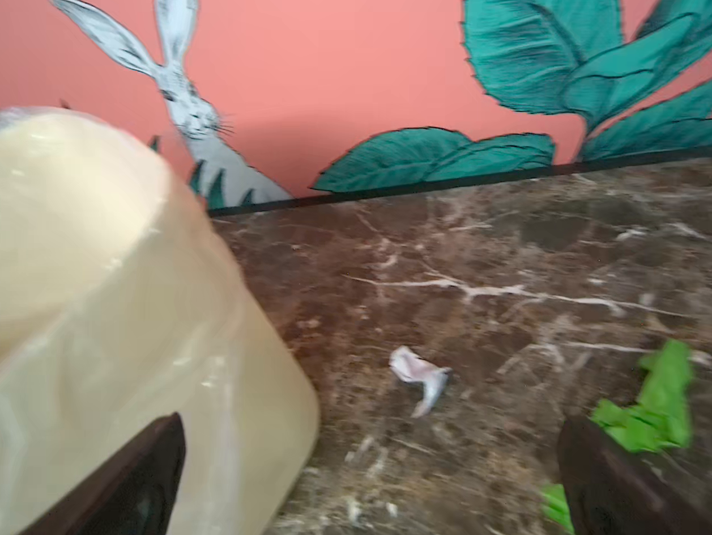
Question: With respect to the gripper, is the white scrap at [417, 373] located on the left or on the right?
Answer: right

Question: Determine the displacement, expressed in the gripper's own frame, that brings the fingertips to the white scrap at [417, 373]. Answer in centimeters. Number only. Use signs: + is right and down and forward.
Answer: [4.7, 18.3, 18.9]

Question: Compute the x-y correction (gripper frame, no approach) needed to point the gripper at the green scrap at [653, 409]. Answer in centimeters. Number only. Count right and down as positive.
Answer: [21.2, 15.3]

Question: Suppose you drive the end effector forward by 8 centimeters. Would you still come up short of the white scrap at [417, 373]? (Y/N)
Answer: Y

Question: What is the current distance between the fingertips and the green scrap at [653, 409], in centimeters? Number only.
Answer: 29.0

